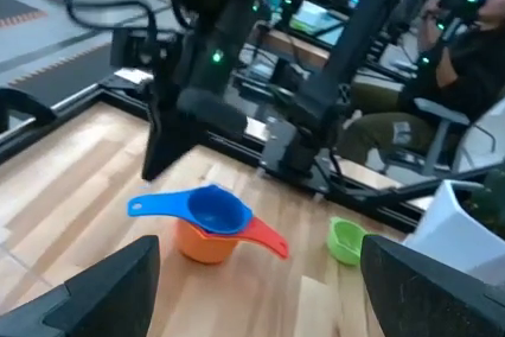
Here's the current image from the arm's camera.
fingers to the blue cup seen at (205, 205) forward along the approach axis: 33.2 centimetres
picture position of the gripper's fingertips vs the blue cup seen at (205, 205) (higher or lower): lower
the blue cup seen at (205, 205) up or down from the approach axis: down
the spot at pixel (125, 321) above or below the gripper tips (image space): below
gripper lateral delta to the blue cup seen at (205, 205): left: 4.1 centimetres
